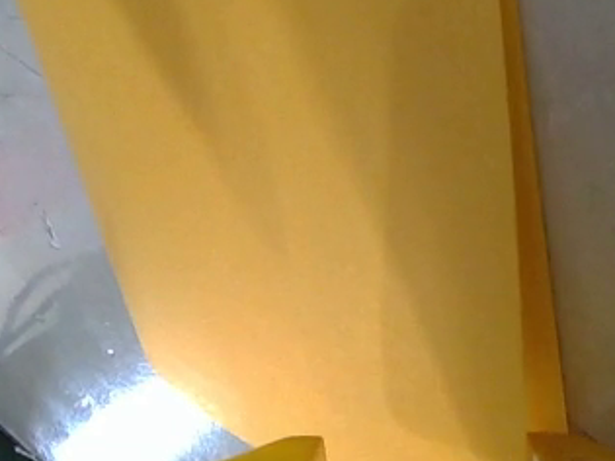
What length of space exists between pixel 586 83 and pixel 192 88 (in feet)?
0.20

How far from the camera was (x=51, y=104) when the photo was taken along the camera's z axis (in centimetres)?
14.8

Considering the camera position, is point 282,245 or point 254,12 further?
point 282,245

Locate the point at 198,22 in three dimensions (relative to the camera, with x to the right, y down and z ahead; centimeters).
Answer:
(-1.4, -2.7, 9.9)

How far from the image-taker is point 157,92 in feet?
0.38

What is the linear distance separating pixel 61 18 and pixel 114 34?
0.02 metres

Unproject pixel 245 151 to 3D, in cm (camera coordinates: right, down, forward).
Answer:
(-0.8, -1.1, 10.6)

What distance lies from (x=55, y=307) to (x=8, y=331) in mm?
67

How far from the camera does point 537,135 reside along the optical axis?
68 millimetres

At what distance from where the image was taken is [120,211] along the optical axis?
0.15 meters

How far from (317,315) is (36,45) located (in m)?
0.07

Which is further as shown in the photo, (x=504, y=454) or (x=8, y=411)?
(x=8, y=411)

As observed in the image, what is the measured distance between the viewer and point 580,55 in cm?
6.0

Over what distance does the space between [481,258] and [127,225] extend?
0.284 feet

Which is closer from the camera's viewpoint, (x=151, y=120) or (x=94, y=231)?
(x=151, y=120)

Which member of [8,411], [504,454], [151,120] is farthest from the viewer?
[8,411]

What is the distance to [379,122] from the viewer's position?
0.270 feet

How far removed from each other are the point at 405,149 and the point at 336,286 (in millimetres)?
30

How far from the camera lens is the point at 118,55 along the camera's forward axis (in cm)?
11.8

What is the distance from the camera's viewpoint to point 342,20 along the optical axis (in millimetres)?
79

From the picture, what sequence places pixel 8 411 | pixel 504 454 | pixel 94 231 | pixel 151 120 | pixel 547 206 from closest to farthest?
pixel 547 206 → pixel 504 454 → pixel 151 120 → pixel 94 231 → pixel 8 411

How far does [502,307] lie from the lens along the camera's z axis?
82 millimetres

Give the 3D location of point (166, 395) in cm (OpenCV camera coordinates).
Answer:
(-3.2, 3.8, 18.7)
